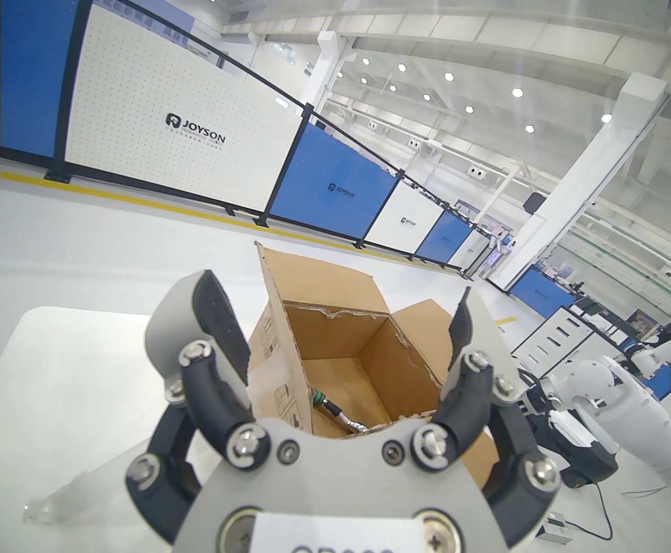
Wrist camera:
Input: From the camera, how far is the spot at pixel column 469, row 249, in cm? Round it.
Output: Approx. 532 centimetres
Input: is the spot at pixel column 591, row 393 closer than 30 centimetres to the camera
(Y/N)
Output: N
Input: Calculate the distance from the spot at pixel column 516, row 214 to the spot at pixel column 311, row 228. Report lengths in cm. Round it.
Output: Approx. 707 centimetres
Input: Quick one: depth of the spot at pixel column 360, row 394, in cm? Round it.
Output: Approx. 57 centimetres
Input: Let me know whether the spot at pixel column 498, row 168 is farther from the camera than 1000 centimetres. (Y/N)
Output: N
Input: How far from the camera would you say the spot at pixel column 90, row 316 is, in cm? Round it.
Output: Approx. 39 centimetres
